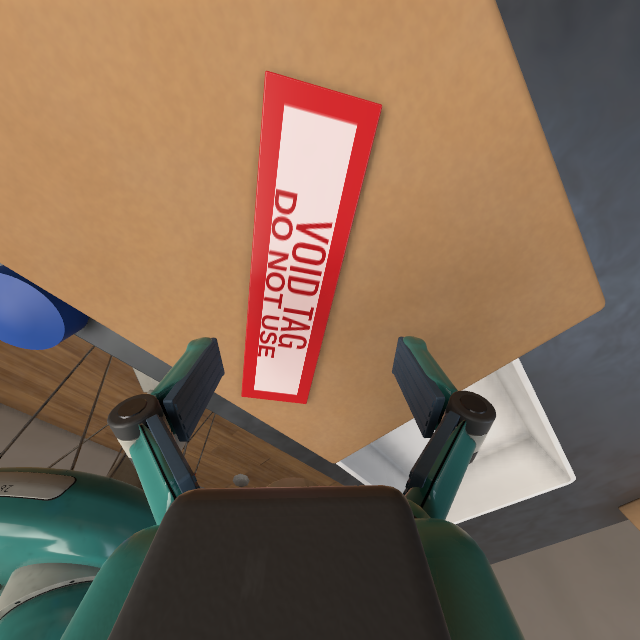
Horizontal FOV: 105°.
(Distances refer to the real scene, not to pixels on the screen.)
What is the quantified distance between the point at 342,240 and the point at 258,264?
5.7 centimetres

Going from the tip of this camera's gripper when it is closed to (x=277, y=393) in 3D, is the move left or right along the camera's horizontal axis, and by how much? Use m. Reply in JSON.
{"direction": "left", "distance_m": 0.032}

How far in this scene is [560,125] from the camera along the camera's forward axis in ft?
0.789

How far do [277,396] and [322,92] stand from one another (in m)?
0.212

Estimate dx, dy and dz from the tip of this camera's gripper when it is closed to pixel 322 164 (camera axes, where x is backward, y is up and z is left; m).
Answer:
(0.000, 0.106, -0.008)

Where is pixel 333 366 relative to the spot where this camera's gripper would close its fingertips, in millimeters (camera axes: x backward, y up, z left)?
(-76, -21, -18)

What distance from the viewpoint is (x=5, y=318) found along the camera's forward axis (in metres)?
0.265

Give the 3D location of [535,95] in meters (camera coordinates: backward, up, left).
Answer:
(-0.228, 0.212, -0.203)

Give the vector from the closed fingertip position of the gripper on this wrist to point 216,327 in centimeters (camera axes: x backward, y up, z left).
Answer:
(-5.2, 1.3, 7.4)

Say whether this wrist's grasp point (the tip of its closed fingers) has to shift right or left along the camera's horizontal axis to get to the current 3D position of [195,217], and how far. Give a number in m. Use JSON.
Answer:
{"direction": "left", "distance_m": 0.070}

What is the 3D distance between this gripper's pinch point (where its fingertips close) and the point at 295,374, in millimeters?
79

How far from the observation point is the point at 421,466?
6.9 centimetres

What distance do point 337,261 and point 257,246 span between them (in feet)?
0.173

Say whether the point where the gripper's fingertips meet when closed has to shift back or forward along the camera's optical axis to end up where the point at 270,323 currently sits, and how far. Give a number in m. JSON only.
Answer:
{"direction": "forward", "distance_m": 0.048}

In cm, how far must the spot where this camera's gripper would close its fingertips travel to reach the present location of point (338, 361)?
7.8

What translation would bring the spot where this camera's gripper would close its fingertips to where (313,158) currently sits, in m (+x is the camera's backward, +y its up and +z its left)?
(0.001, 0.108, -0.003)

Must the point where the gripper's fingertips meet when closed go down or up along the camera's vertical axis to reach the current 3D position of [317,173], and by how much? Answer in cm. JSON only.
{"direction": "up", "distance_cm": 10.2}

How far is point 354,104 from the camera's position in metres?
0.123

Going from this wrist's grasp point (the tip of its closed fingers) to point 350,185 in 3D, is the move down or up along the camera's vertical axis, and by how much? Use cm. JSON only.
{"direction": "up", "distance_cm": 9.7}

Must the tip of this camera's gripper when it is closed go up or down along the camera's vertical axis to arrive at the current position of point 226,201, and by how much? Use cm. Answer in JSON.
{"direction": "up", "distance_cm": 9.1}
